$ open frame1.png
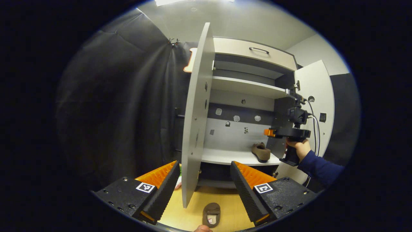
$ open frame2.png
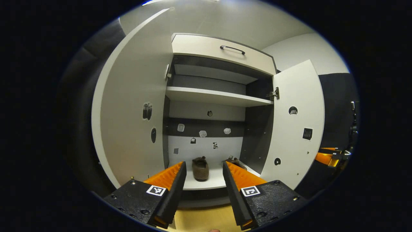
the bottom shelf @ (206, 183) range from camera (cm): 38.2
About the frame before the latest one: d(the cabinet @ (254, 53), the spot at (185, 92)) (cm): 60.9
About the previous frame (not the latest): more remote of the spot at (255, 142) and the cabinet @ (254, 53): spot at (255, 142)
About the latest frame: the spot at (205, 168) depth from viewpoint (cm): 44.0
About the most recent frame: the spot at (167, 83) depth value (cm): 32.6
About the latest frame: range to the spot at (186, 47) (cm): 30.0
